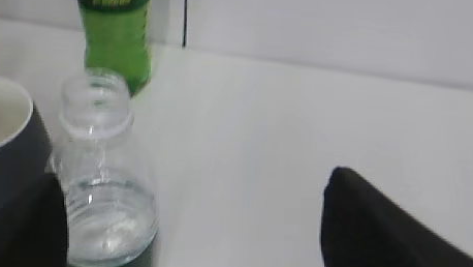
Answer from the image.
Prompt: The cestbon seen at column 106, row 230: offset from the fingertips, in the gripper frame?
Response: Left 4.1 cm, down 7.8 cm and forward 9.4 cm.

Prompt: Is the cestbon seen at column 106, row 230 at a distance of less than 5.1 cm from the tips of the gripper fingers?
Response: No.

